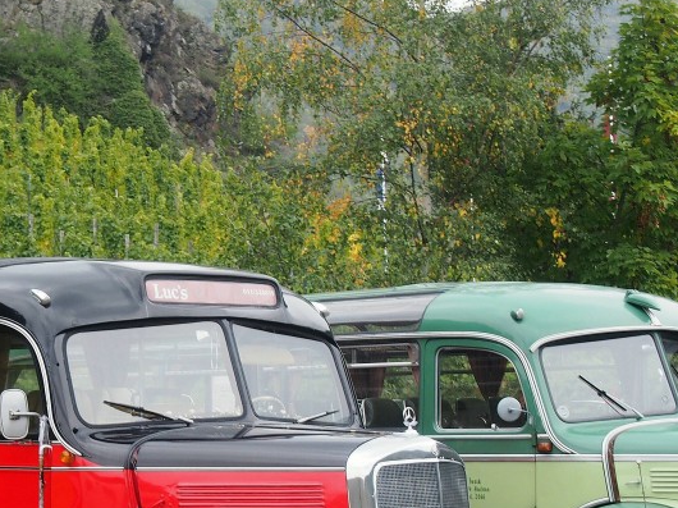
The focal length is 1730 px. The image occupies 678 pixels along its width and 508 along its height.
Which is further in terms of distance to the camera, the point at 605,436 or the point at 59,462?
the point at 605,436

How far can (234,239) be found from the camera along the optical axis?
96.1 feet

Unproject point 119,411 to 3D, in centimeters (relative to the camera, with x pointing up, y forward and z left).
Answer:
(-90, 983, 126)

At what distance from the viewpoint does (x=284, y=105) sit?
98.0ft

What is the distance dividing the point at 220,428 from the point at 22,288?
4.84 ft

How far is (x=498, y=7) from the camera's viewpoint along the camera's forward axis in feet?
97.0

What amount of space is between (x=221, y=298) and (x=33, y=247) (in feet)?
117

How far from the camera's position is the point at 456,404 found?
13289mm

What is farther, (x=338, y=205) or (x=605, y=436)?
(x=338, y=205)

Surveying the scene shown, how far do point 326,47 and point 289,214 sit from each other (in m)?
3.22

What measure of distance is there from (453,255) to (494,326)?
48.8 ft

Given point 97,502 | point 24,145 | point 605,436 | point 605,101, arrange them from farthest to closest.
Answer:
point 24,145 → point 605,101 → point 605,436 → point 97,502

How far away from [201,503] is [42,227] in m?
38.6

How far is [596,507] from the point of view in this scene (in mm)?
12204

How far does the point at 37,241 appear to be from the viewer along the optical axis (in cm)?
4593

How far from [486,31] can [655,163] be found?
4217 millimetres

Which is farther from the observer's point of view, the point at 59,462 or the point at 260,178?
the point at 260,178

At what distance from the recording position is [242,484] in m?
9.23

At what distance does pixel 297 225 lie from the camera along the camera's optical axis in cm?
2875

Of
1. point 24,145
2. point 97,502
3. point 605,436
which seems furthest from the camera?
point 24,145

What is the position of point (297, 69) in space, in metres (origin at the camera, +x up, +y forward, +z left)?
(3.10, 29.54, 0.71)

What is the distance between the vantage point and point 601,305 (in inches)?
528

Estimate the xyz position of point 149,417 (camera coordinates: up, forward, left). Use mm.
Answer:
(-938, 9849, 1089)
